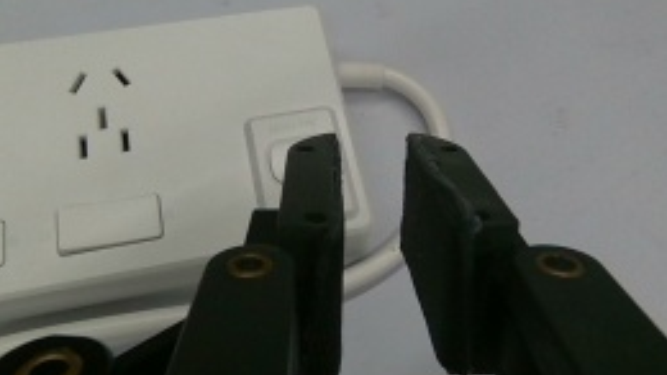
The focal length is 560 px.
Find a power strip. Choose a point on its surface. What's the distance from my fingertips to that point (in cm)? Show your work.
Where the fingertips would meet: at (383, 187), depth ≈ 11.2 cm
Power strip: at (29, 178), depth ≈ 16.5 cm
Forward = object depth - fingertip depth = 16.5 - 11.2 = 5.3 cm
Right of the fingertips ≈ -10.1 cm
Down from the fingertips ≈ -0.2 cm
Total distance = sqrt(forward^2 + right^2 + down^2) = sqrt(5.3^2 + (-10.1)^2 + (-0.2)^2) = 11.4 cm
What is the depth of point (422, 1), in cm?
23.3
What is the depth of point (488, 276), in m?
0.08
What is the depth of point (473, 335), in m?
0.08
